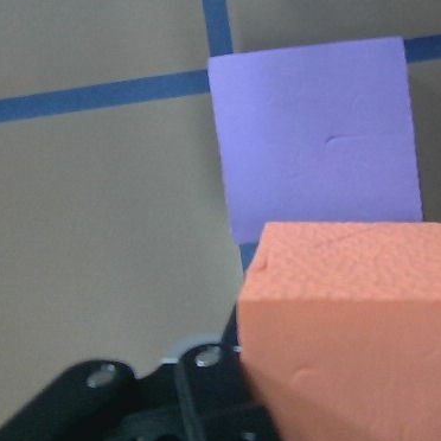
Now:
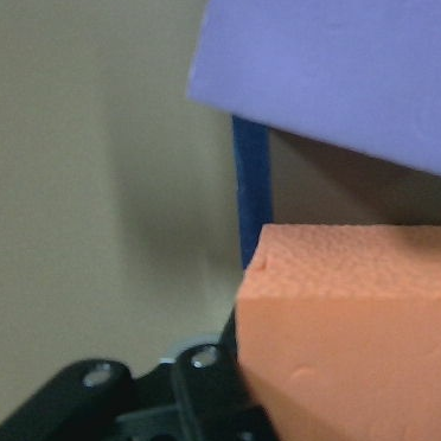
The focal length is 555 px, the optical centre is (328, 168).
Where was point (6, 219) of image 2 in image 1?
[86, 276]
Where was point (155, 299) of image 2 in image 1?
[189, 324]
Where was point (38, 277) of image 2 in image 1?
[110, 314]
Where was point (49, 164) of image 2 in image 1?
[112, 236]
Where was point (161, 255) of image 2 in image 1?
[191, 293]
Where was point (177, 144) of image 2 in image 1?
[196, 216]
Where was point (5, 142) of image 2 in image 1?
[83, 224]
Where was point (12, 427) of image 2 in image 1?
on the gripper
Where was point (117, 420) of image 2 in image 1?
on the gripper
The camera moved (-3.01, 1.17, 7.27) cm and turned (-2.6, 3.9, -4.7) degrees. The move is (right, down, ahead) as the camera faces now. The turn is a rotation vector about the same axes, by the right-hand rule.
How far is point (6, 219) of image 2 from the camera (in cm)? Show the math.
Match in image 1: (86, 276)
Lens distortion: small
Without the rotation = (86, 276) rotated by (2.6, -3.9, 4.7) degrees = (34, 231)
Parallax in x = 34 - 6 = 28 px
Pixels from centre = 34 - 328 = -294 px
Depth = (focal length * move right - pixels from centre * move ahead) / parallax = (555 * (-3.01) - (-294) * 7.27) / 28 = (-1670.55 - (-2137.38)) / 28 = 466.83 / 28 = 16.7 cm
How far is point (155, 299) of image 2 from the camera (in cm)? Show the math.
Match in image 1: (189, 324)
Lens distortion: small
Without the rotation = (189, 324) rotated by (2.6, -3.9, 4.7) degrees = (138, 287)
Parallax in x = 138 - 155 = -17 px
Pixels from centre = 138 - 328 = -190 px
Depth = (focal length * move right - pixels from centre * move ahead) / parallax = (555 * (-3.01) - (-190) * 7.27) / (-17) = (-1670.55 - (-1381.3)) / (-17) = -289.25 / (-17) = 17.0 cm
